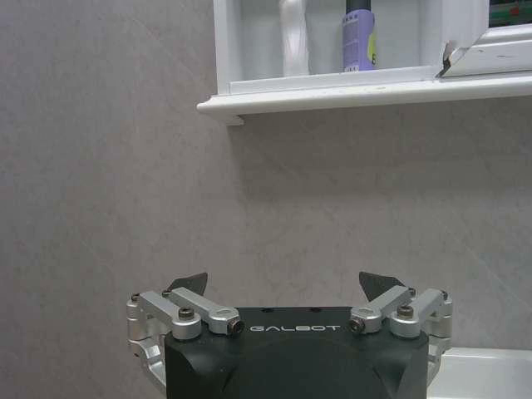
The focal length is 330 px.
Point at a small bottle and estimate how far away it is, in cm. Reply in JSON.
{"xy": [359, 20], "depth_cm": 43.9}
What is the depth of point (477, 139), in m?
0.478
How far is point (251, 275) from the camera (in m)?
0.558
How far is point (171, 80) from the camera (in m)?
0.555
